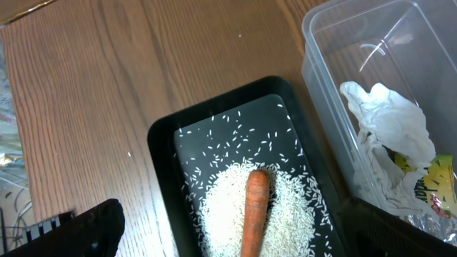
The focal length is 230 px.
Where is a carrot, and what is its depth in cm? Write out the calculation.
Location: (258, 186)
Opposite edges: (245, 212), (265, 214)
Size in pixels = sqrt((265 - 245)^2 + (214 - 212)^2) = 20 px
Actual size: about 2.4 cm
Distance = focal length * actual size / size in pixels = 230 * 2.4 / 20 = 27.6 cm
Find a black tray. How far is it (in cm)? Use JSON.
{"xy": [254, 99], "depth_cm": 31.0}
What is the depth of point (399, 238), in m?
0.063
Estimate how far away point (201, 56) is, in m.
0.336
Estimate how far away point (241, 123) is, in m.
0.309
